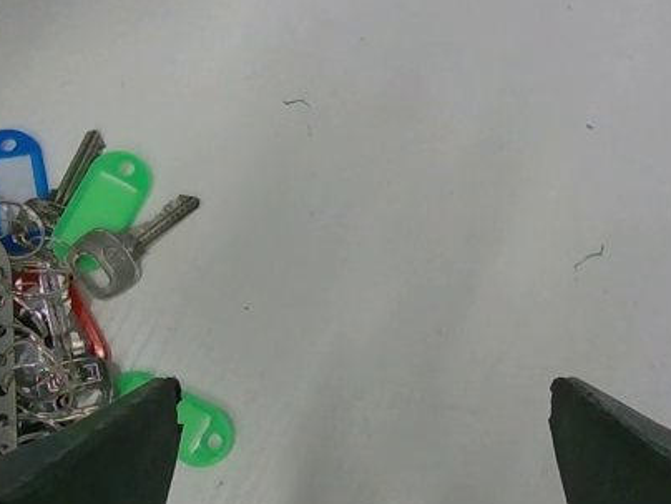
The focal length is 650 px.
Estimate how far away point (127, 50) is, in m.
0.26
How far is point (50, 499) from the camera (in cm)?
8.9
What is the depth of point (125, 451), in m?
0.11
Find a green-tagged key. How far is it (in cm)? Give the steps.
Pixel: (110, 197)
Endpoints: (75, 193), (129, 226)
Apparent size = sqrt((129 - 75)^2 + (226 - 193)^2) = 63 px
Real size: about 2.3 cm
Depth = focal length * real size / apparent size = 650 * 2.3 / 63 = 23.7 cm
